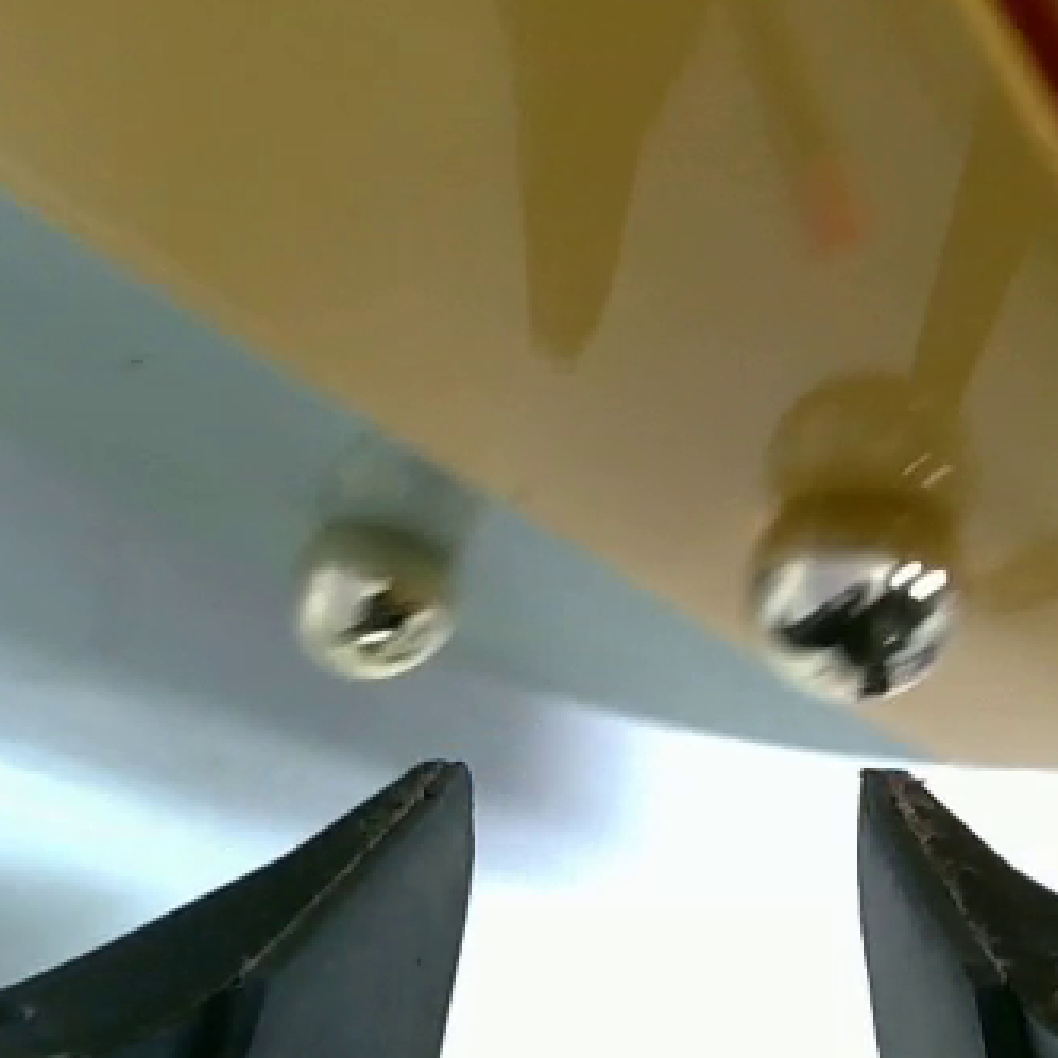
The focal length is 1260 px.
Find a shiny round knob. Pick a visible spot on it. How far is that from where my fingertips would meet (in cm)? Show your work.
Where the fingertips would meet: at (660, 793), depth ≈ 14.9 cm
Shiny round knob: at (371, 594), depth ≈ 17.7 cm
Ahead = object depth - fingertip depth = 17.7 - 14.9 = 2.8 cm
Right of the fingertips ≈ -4.2 cm
Down from the fingertips ≈ -2.5 cm
Total distance = √(ahead² + right² + down²) = √(2.8² + (-4.2)² + (-2.5)²) = 5.6 cm
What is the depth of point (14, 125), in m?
0.10
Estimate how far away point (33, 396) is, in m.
0.16
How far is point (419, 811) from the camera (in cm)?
12.3
